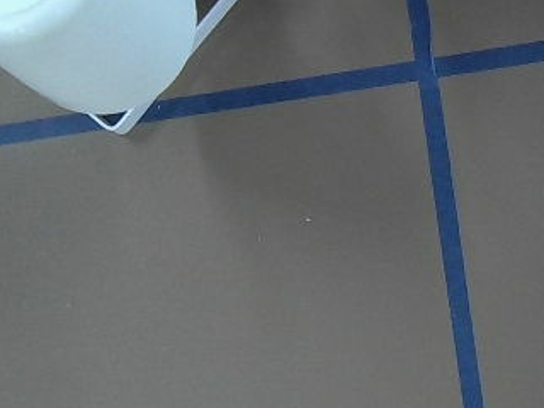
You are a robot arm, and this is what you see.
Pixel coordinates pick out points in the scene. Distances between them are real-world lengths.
A straight line from the spot at pixel column 235, row 281 to the spot at pixel column 509, row 22 would be 18.0 cm long.
The estimated depth of the spot at pixel column 509, row 22 from the camera is 37.6 cm.
The z-distance from the camera to the spot at pixel column 470, row 228 is 37.3 cm.
Going straight from the spot at pixel column 243, row 400 to the spot at pixel column 470, row 228 covers 13.9 cm.
The distance of the spot at pixel column 334, row 89 from the spot at pixel column 504, row 204 is about 9.9 cm.
The depth of the spot at pixel column 235, row 281 is 38.9 cm.
The estimated depth of the spot at pixel column 487, row 119 from the camera is 37.5 cm.
